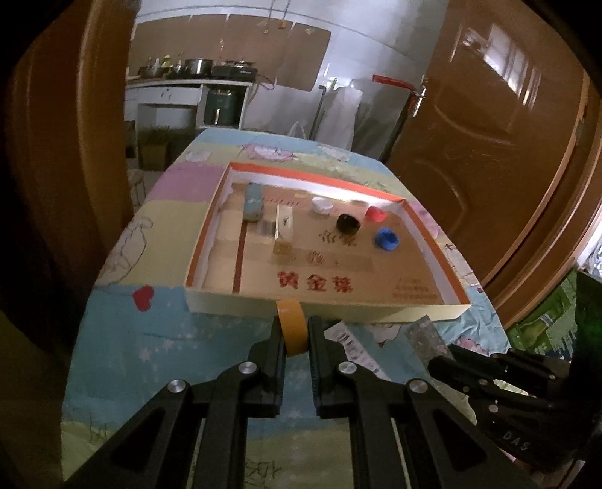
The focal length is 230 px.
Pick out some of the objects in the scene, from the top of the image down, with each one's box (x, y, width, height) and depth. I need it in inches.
1. blue eraser: [243, 183, 20, 39]; 10.1 in
2. white bottle cap: [311, 197, 22, 18]; 12.1 in
3. red bottle cap: [365, 206, 22, 16]; 13.3 in
4. black bottle cap: [336, 214, 24, 21]; 11.1 in
5. blue eraser: [375, 228, 24, 23]; 11.4 in
6. white barcode packet: [324, 322, 67, 59]; 7.2 in

